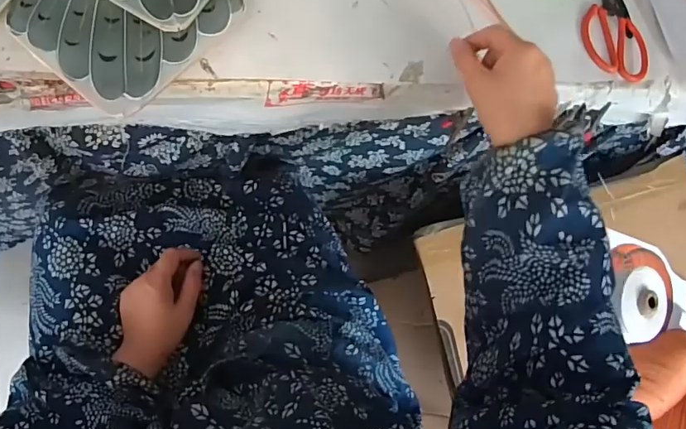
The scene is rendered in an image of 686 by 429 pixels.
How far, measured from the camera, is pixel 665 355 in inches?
26.25

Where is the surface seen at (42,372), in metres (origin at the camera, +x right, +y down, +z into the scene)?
(-0.307, 0.179, 0.452)

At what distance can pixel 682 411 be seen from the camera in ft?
2.279

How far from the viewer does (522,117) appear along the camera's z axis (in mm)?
364

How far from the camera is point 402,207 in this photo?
2.962 feet

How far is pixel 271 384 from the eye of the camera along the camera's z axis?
486mm

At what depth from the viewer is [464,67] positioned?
1.302ft

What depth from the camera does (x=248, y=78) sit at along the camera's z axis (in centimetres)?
40.4

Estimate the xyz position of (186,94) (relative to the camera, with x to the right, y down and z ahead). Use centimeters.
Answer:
(-12.7, -9.5, 39.4)

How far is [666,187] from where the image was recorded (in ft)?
2.940

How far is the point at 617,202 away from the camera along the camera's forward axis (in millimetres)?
818

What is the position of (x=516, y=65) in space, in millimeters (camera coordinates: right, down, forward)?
(137, -112, 373)
